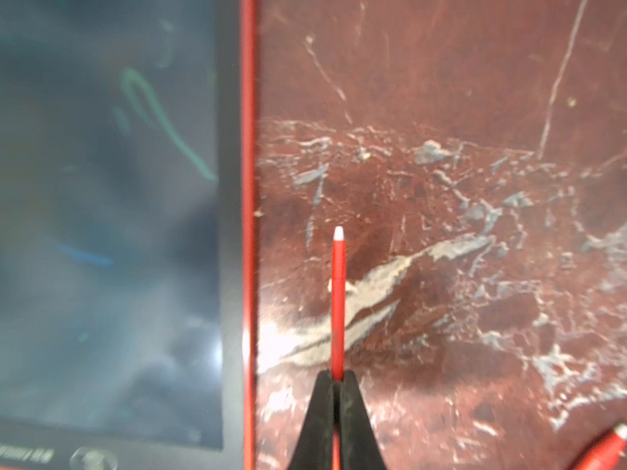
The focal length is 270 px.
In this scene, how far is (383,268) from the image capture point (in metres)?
0.097

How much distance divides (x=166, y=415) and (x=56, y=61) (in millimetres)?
132

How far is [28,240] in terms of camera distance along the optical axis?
0.114m

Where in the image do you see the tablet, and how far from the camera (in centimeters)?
(83, 203), 10.7 centimeters

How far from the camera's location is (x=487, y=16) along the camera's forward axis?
0.252ft

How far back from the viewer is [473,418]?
0.103m

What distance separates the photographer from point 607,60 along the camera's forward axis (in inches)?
2.90

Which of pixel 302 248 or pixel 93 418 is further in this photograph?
pixel 93 418

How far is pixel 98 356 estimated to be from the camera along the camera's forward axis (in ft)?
0.397

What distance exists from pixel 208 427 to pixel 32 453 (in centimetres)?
9.1

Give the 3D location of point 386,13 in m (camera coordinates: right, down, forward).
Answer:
(0.023, -0.064, 0.081)

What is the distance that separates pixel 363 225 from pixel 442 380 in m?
0.065

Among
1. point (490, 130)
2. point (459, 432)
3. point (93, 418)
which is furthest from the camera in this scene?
point (93, 418)

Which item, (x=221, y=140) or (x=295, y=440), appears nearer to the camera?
(x=221, y=140)

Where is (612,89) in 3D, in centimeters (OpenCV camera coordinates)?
(9.2, -4.2, 7.5)

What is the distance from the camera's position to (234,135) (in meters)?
0.093

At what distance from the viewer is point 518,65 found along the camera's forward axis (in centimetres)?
7.8

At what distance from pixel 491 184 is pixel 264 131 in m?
0.079

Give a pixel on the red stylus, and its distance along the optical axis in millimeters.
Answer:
(338, 294), 85 millimeters
